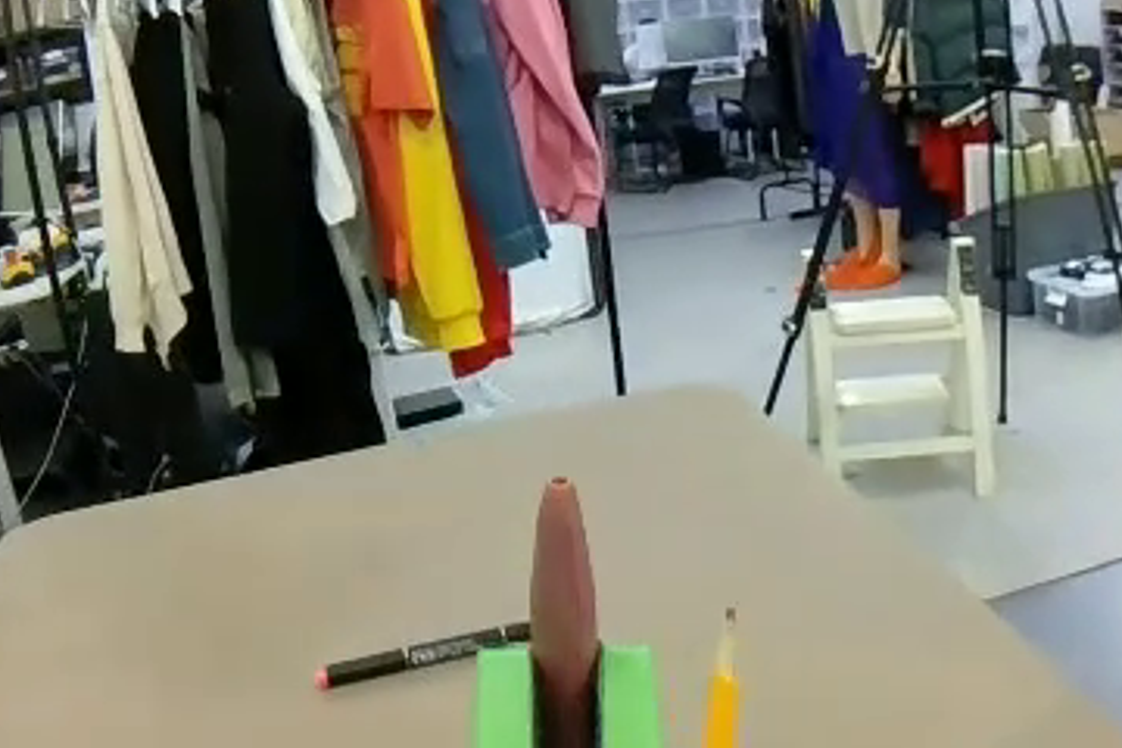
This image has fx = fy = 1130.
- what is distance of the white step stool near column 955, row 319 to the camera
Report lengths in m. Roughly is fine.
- The image puts the white step stool near column 955, row 319 at a depth of 2.66 meters.
